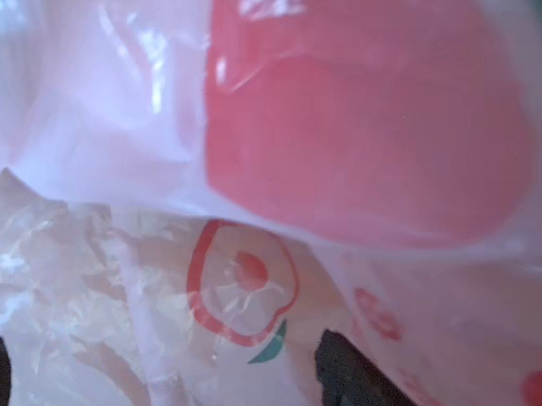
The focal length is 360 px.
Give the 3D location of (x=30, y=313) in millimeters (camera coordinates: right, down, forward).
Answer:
(-117, 52, 158)

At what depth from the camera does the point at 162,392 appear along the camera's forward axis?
168 mm

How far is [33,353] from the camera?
0.162 meters

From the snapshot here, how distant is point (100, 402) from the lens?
16.9 cm

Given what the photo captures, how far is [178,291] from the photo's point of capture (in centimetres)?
16.1

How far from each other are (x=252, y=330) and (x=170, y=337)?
0.037 m

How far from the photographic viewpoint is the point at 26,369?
16.4cm

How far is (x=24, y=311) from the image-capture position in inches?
6.20

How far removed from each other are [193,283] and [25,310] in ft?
0.281

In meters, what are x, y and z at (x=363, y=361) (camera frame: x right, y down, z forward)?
(0.019, 0.033, 0.096)

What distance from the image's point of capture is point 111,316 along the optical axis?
16.1cm

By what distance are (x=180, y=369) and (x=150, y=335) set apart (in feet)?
0.064

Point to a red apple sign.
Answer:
(242, 282)

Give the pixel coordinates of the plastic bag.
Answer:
(53,105)

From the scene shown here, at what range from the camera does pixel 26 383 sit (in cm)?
16.6

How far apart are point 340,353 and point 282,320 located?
0.063 metres
